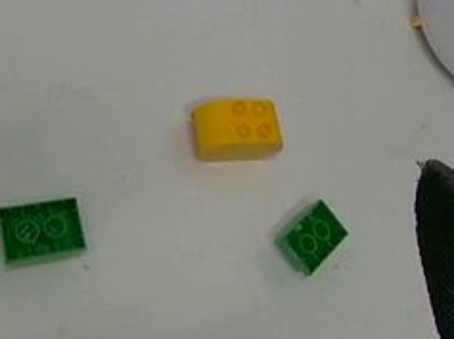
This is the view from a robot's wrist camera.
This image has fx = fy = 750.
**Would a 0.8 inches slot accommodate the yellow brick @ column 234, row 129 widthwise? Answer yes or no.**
No.

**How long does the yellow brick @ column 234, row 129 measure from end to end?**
6.0 centimeters.

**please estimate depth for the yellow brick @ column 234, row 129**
50.0 centimeters.

